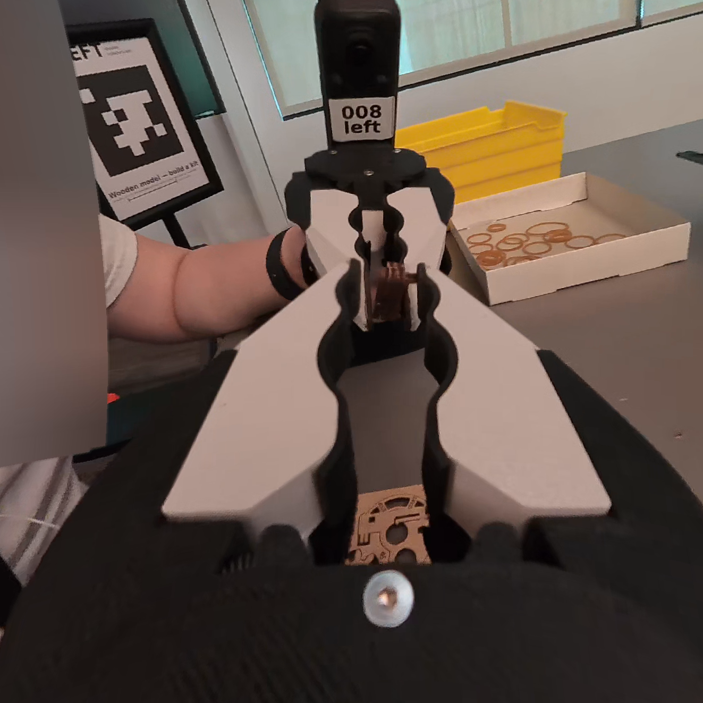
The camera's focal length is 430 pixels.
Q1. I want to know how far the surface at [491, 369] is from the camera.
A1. 3.4 in

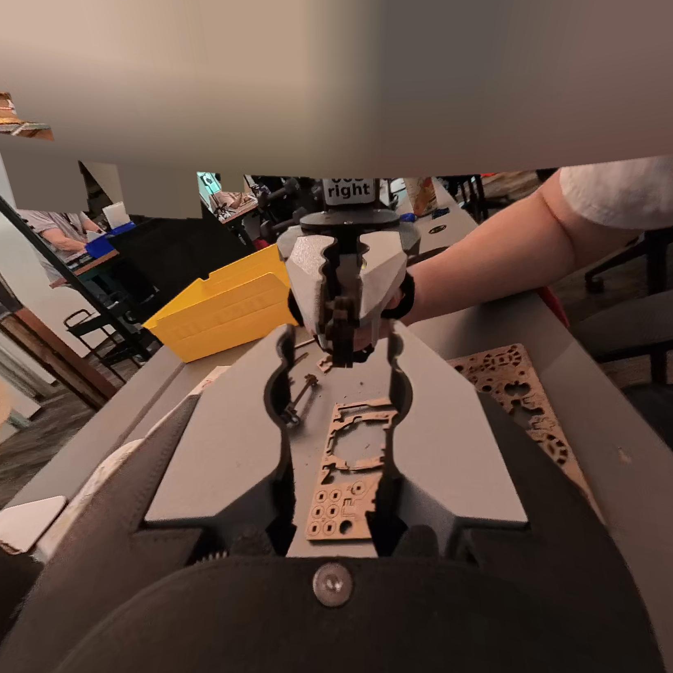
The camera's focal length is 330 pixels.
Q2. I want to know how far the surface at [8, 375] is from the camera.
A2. 147.3 in

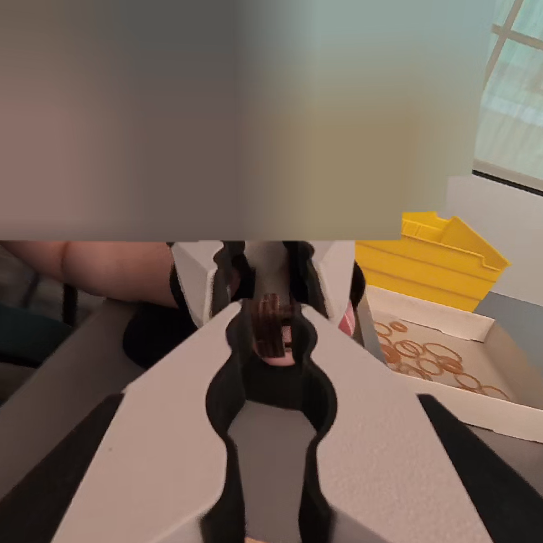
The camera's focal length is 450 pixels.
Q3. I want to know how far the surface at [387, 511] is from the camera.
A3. 2.5 in

